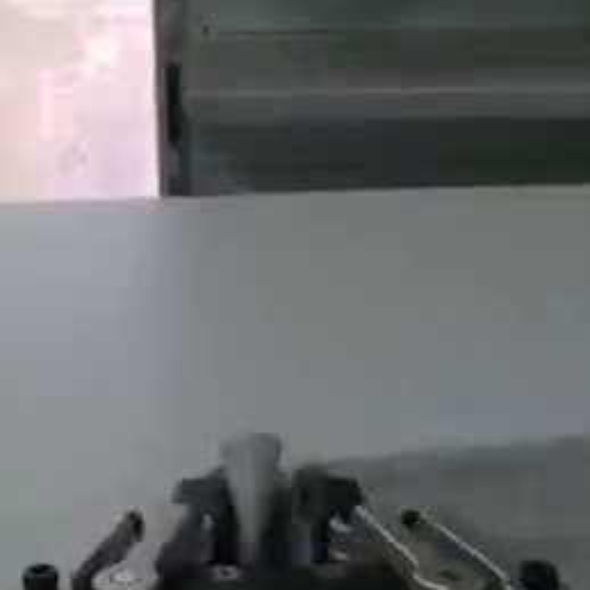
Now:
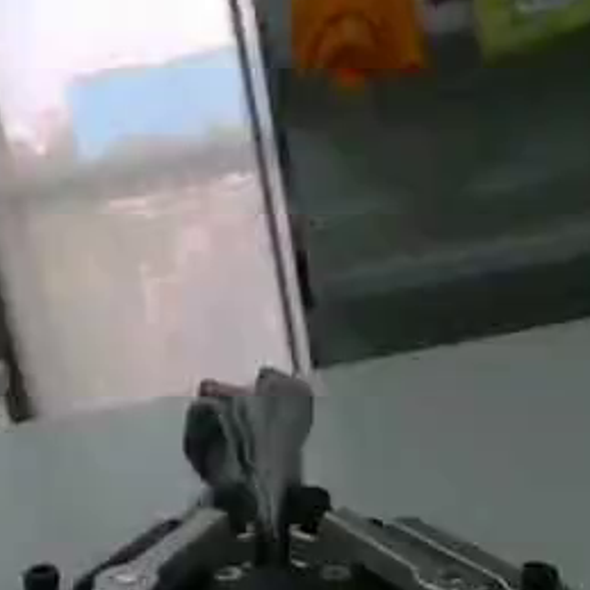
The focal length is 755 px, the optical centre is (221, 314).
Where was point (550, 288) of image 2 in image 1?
[452, 153]
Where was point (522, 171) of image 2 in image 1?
[452, 13]
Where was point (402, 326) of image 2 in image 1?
[286, 170]
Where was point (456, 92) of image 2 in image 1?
out of view
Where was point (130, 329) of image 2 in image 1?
out of view
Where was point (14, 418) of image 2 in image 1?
out of view
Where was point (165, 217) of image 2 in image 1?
out of view
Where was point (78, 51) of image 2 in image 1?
out of view
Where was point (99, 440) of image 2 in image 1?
out of view
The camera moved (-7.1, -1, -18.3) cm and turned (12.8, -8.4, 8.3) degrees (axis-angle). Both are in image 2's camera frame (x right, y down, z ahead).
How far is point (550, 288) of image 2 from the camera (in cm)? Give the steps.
In image 1: (452, 153)
Lens distortion: small
Without the rotation = (452, 153) rotated by (-12.8, 8.4, -8.3) degrees = (556, 279)
Disparity in y = 279 - 288 = -9 px, too small to triangulate
Depth by eye ≈ 155.9 cm
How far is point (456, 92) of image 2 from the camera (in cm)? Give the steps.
In image 1: out of view, so can't triangulate
Depth by eye ≈ 149.2 cm
